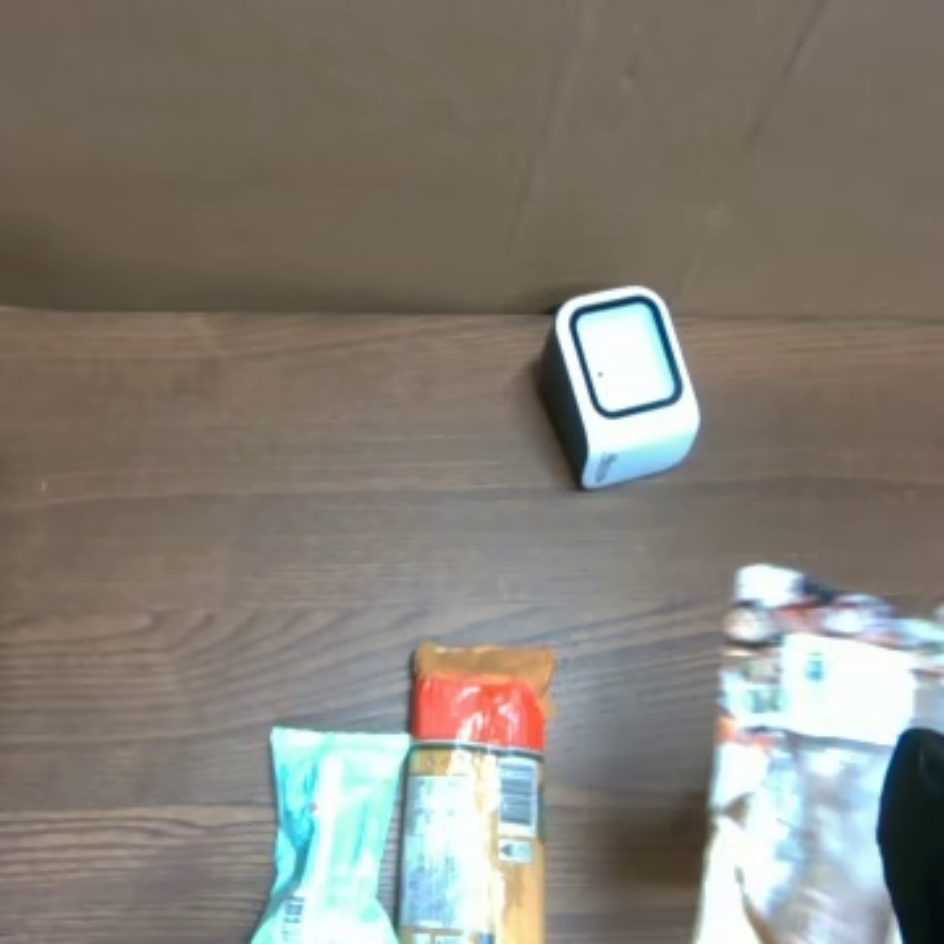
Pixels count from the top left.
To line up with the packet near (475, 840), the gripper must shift right.
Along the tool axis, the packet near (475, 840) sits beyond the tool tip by 11.1 in.
